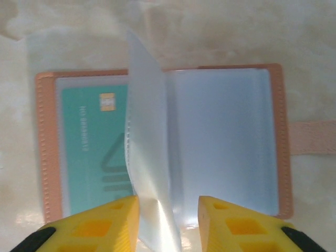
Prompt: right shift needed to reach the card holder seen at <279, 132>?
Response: Yes.

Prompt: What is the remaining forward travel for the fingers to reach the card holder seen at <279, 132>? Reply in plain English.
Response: The along-axis distance from the fingertips to the card holder seen at <279, 132> works out to 5 centimeters.

